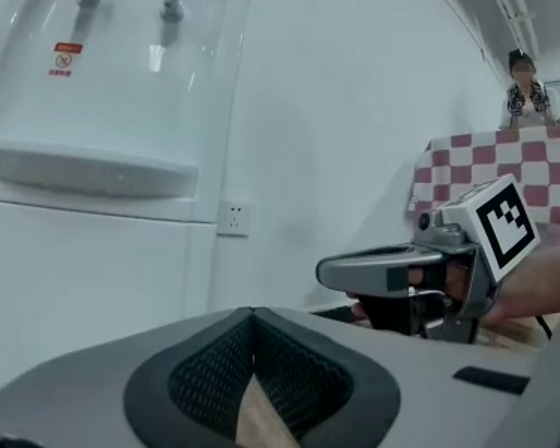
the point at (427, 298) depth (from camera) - 0.190 m
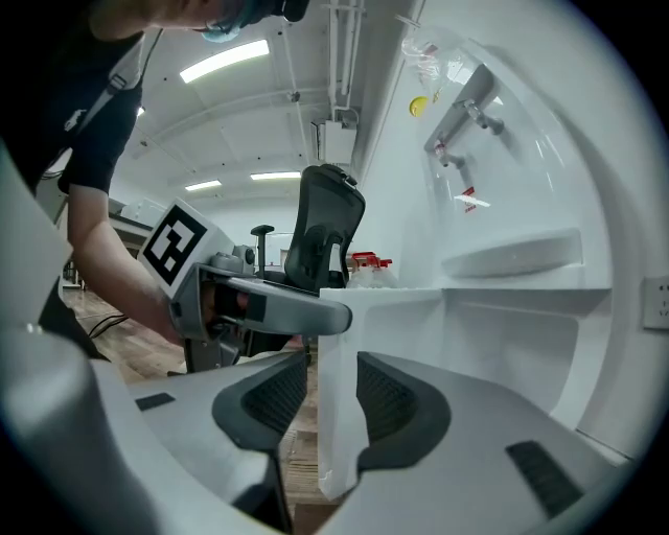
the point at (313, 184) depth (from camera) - 0.718 m
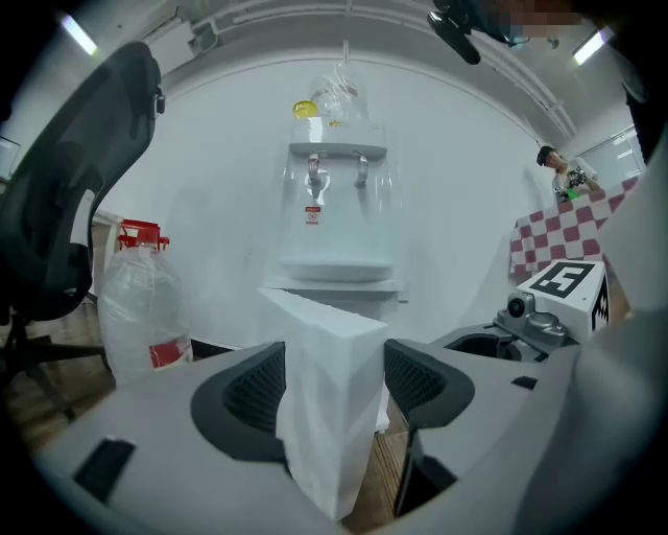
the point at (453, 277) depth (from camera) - 0.604 m
